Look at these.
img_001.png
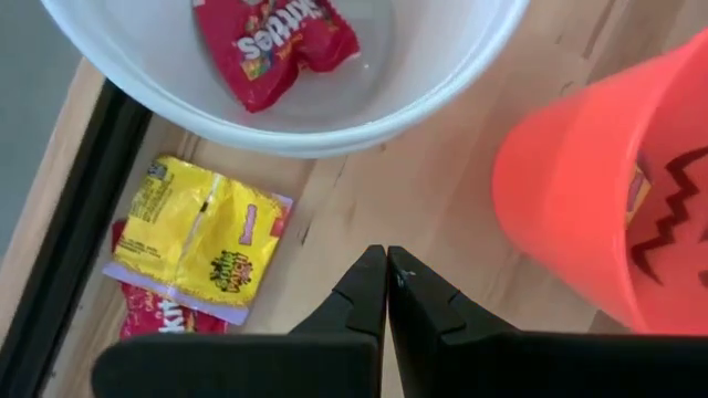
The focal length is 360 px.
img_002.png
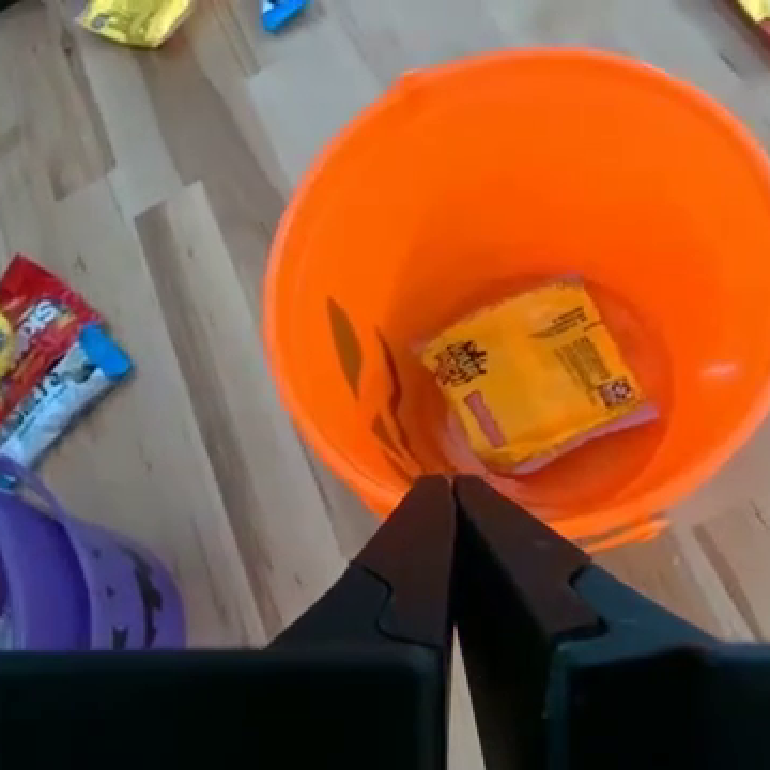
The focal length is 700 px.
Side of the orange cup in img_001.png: right.
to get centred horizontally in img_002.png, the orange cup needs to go left.
